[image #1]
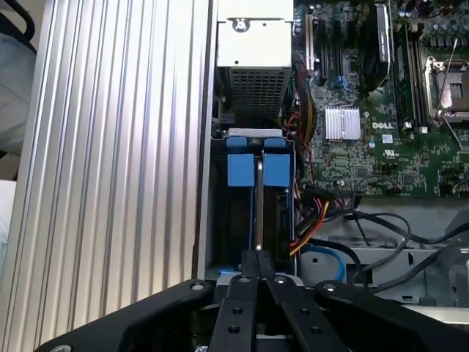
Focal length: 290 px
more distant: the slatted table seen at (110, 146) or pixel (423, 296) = the slatted table seen at (110, 146)
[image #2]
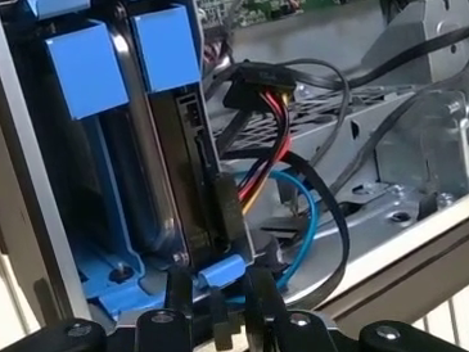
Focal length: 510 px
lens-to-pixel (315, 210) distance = 0.213 metres
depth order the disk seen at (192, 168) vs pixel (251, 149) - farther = pixel (251, 149)
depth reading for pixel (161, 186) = 0.181 metres
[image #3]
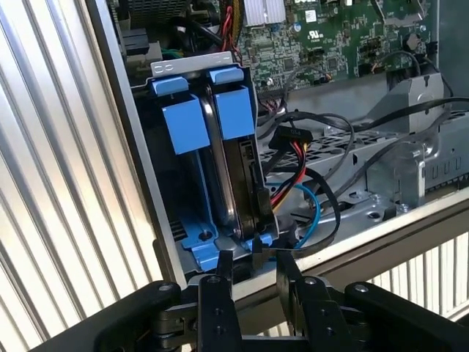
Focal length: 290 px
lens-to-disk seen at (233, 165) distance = 0.179 metres
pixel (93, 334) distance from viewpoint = 0.080 metres
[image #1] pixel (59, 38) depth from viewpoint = 0.442 metres
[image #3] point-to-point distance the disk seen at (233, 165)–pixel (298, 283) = 0.086 metres
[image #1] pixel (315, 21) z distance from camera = 0.400 metres
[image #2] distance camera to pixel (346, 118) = 0.295 metres
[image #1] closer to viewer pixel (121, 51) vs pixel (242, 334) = pixel (242, 334)
